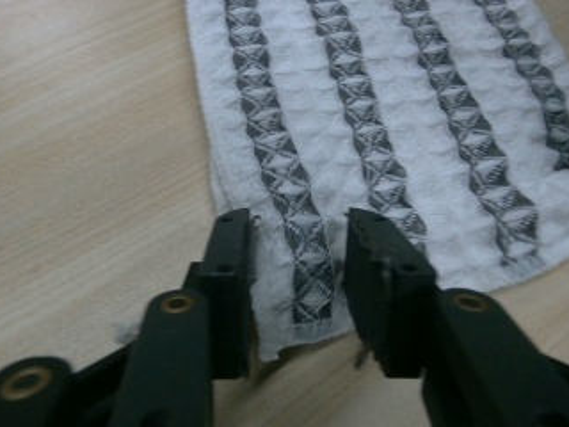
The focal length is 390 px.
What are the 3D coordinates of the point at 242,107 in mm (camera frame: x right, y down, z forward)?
(-15, -37, 133)

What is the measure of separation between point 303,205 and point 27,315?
8.4 cm

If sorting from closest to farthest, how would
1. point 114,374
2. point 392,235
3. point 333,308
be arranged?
point 114,374 < point 392,235 < point 333,308

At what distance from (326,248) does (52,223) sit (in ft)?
0.269

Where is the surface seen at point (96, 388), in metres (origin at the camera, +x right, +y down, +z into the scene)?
(-0.030, 0.028, 0.060)

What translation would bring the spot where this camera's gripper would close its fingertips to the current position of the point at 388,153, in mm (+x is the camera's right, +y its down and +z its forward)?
(30, -28, 18)

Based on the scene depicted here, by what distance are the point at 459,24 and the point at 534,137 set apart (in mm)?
57

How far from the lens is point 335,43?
0.149m

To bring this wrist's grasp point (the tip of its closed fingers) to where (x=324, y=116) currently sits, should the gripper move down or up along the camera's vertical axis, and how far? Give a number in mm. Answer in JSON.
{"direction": "up", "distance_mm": 41}

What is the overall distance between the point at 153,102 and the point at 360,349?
0.104 m

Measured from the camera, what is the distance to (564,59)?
0.155 meters

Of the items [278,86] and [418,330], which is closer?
[418,330]

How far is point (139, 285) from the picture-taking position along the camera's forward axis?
0.107 m

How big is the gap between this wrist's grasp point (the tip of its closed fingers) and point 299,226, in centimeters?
0.5

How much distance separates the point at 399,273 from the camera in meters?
0.070

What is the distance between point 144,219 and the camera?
0.115 m

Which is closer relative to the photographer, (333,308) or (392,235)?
(392,235)

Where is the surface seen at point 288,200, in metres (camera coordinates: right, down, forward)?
(0.001, -0.004, 0.121)

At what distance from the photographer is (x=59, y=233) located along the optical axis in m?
0.111

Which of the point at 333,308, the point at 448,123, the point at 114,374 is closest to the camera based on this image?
the point at 114,374

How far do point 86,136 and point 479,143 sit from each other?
0.438 ft

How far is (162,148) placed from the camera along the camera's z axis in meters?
0.125

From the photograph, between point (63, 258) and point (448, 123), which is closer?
point (63, 258)

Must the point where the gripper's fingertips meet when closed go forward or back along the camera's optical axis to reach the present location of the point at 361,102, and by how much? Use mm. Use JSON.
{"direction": "forward", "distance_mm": 25}

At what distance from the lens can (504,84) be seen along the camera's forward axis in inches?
5.81

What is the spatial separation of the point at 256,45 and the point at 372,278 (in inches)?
4.16

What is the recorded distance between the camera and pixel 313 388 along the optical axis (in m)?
0.102
